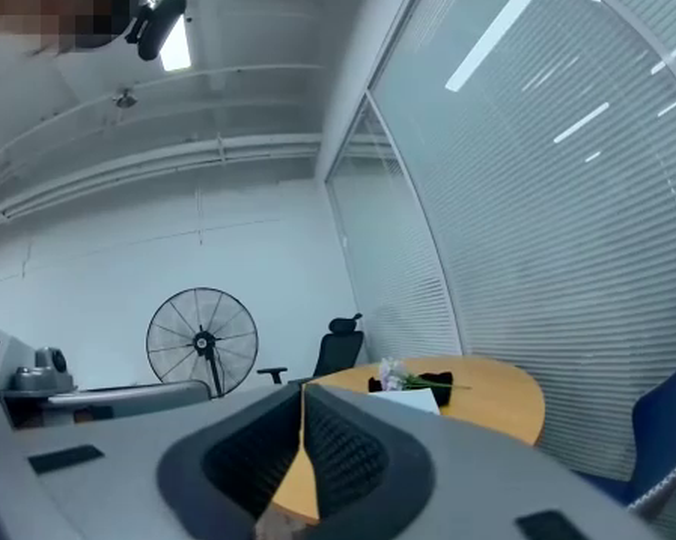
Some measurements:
> Please report the distance between the lens and point x=179, y=200. (in feet)
6.6
> Report the depth value at point x=306, y=361. (in feet)
6.4
> the camera and point x=179, y=315 less than 3 feet apart?
Nope.
> how far away is point x=449, y=306 from the camera in this shot
(in feet)
3.4
> I need the depth offset of point x=449, y=224 relative to point x=149, y=403, please. (in feet)
3.0
> What's the distance from my viewpoint to point x=357, y=81 in feet?
4.4
